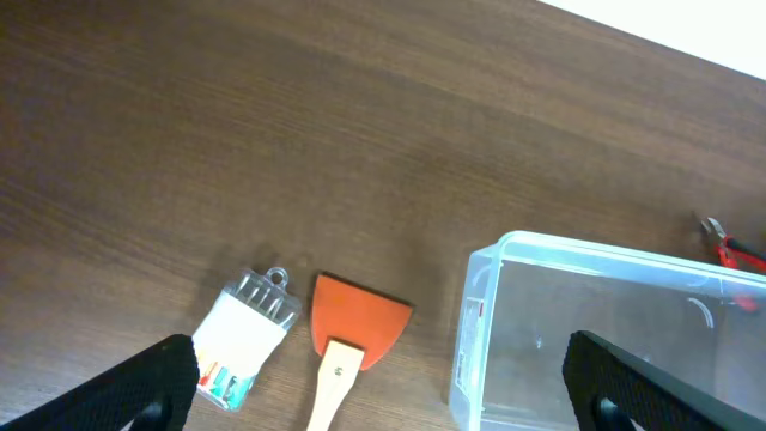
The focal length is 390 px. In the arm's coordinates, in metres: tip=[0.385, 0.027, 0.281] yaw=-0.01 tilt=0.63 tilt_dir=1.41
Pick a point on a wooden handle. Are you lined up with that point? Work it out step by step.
Wooden handle: at (341, 360)
Going straight down, the gripper lands at: (349, 300)
Error right in the picture ≈ -0.006 m
Error up in the picture ≈ -0.054 m
Picture right, in the arm's axes = (cos(yaw), sin(yaw)) = (cos(-0.01), sin(-0.01)) = (1.000, -0.010)
Picture up, in the arm's axes = (-sin(yaw), cos(yaw)) = (0.010, 1.000)
Move = error right * picture right + error up * picture up = -0.006 * (1.000, -0.010) + (-0.054) * (0.010, 1.000) = (-0.007, -0.054) m
New position = tip + move = (0.385, 0.027) + (-0.007, -0.054) = (0.378, -0.027) m
Distance to move = sqrt((-0.007)^2 + (-0.054)^2) = 0.054 m
Lined up (within 0.02 m)? 0.054 >= 0.02, so no
